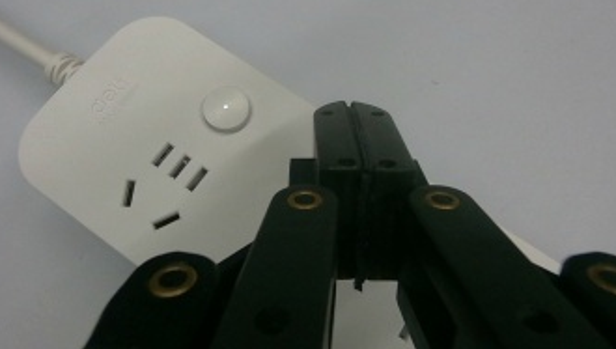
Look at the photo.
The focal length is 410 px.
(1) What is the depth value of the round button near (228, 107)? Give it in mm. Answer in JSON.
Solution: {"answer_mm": 123}
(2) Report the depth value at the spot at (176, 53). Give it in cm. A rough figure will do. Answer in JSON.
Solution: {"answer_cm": 13}
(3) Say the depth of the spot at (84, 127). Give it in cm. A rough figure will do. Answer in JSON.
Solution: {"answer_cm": 12}
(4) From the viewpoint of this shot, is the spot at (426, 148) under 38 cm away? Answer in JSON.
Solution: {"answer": true}
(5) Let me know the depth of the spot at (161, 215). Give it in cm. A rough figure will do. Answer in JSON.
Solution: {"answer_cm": 12}
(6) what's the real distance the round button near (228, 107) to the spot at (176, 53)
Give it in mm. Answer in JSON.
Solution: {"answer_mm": 27}
